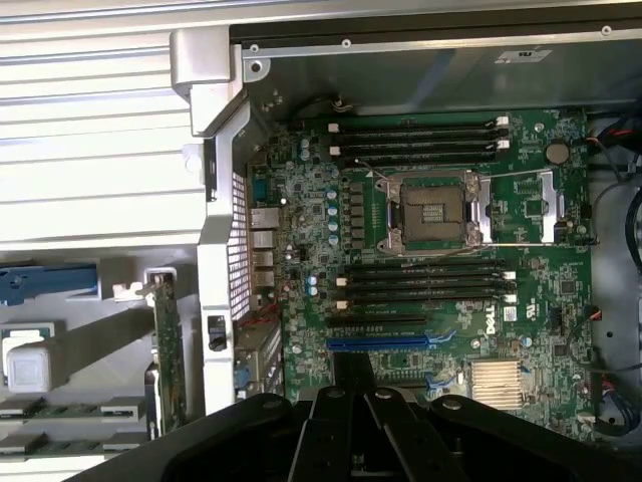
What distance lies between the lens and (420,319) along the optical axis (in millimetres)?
357

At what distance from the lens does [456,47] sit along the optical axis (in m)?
0.227

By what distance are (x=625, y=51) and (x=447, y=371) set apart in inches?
10.79

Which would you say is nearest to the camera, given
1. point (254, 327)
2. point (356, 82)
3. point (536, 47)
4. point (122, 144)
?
point (536, 47)

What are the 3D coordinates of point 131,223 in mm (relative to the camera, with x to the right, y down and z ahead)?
(-190, -22, 395)

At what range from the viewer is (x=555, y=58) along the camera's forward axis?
250 millimetres

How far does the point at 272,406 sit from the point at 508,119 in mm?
329

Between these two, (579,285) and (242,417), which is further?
(579,285)

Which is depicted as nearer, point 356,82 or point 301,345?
point 356,82

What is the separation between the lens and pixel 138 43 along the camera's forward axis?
0.390 m

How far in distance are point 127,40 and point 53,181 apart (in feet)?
0.527

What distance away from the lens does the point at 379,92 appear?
0.314 meters

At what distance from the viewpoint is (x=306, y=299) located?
0.367 m

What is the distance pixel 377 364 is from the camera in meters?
0.366

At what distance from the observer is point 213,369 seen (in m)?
0.218

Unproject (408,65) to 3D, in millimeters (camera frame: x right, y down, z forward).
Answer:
(59, -119, 260)

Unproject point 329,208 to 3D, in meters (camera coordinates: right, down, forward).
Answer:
(0.008, -0.033, 0.356)

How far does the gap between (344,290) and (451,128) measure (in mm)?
175

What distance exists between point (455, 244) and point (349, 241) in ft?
0.316

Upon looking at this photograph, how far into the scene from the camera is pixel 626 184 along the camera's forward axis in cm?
34.5

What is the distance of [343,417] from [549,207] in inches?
11.32

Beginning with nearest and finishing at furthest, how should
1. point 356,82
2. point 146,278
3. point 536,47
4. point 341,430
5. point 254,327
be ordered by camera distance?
point 341,430 → point 536,47 → point 356,82 → point 254,327 → point 146,278
